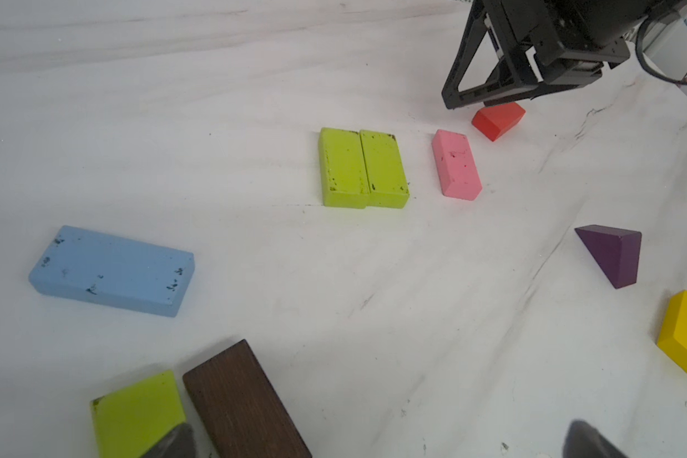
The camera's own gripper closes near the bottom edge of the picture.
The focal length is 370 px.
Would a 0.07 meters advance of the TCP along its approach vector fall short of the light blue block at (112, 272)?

yep

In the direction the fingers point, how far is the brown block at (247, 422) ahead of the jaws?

around 4.8 centimeters

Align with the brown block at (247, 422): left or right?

left

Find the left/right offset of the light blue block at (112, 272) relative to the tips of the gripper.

left by 12.6 centimeters

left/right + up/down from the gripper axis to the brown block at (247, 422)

left by 5.7 centimeters; down by 5.2 centimeters

